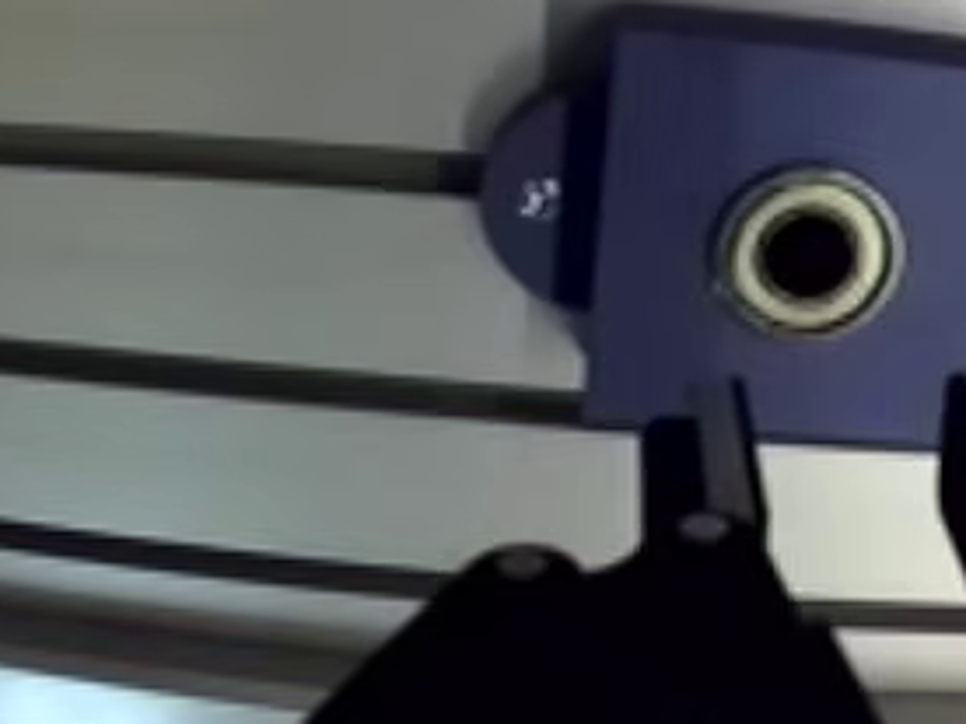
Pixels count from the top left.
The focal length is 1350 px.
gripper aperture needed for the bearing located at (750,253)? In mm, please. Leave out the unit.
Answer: 32
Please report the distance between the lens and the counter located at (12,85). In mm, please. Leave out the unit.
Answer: 251
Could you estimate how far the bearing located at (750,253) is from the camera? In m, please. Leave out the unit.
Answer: 0.237
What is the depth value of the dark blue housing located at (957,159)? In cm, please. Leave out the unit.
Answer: 23.1
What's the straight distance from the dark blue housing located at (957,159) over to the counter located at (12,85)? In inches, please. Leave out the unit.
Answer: 7.2
